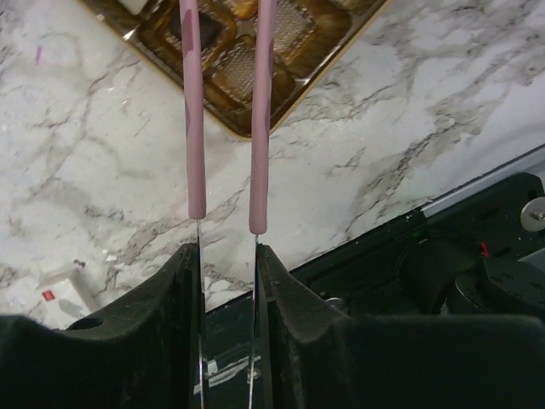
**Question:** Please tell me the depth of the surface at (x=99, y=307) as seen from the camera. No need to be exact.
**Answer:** The camera is 12 in from the surface at (x=99, y=307).

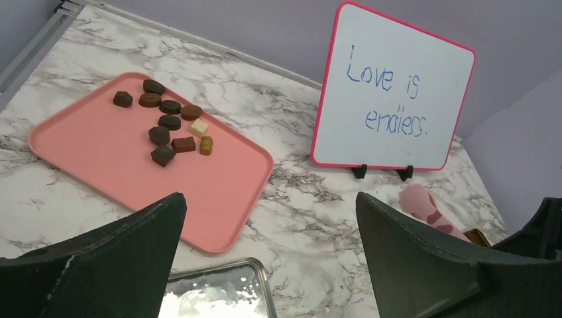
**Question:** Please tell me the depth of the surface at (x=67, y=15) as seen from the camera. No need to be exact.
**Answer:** The camera is 21 in from the surface at (x=67, y=15).

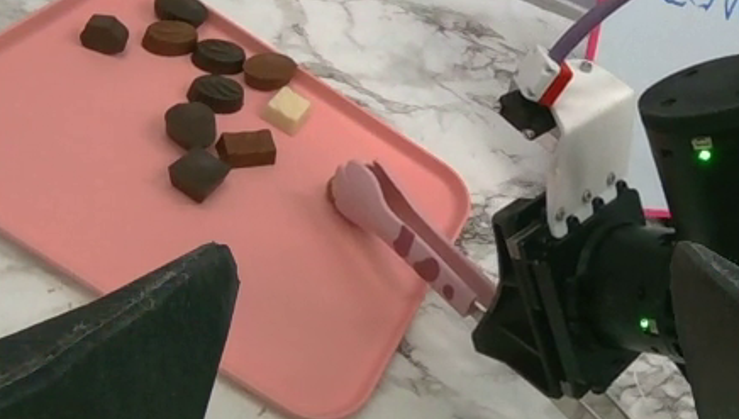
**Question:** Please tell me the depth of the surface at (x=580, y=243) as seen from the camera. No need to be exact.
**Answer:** The camera is 13 in from the surface at (x=580, y=243).

